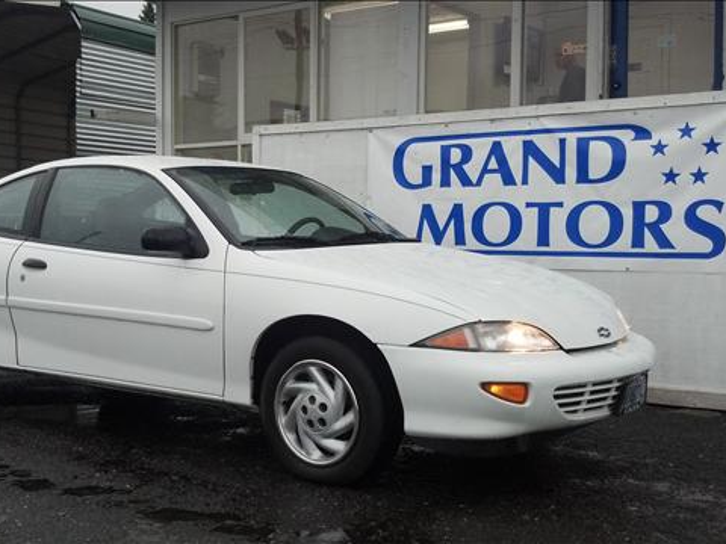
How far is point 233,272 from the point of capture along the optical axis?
14.1 ft

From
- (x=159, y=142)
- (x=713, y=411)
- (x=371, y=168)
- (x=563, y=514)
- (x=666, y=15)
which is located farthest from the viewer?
(x=159, y=142)

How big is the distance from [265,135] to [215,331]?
367 centimetres

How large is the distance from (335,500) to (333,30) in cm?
760

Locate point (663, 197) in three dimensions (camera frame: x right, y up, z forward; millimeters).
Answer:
(1888, 472, 6047)

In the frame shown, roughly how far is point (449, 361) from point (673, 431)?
2205 mm

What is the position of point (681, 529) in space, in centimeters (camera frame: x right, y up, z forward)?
(122, -99, 368)

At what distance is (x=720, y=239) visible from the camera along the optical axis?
19.3 feet

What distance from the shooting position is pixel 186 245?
14.4ft

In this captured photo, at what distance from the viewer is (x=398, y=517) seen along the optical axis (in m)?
3.72

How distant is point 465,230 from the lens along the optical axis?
671cm

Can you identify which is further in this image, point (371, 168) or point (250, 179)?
point (371, 168)

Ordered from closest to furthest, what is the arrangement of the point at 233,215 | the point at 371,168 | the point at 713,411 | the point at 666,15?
the point at 233,215
the point at 713,411
the point at 371,168
the point at 666,15

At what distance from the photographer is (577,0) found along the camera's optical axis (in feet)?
29.8

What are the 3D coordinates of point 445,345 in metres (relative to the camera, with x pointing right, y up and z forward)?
(0.33, -0.29, 3.77)

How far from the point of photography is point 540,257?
6434 mm

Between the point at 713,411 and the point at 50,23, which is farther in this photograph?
the point at 50,23

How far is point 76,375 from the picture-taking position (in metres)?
4.85

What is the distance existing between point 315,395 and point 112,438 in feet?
4.89

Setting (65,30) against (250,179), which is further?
(65,30)

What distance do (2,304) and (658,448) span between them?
359 centimetres

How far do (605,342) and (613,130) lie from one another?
2.50m

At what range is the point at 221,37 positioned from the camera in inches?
446
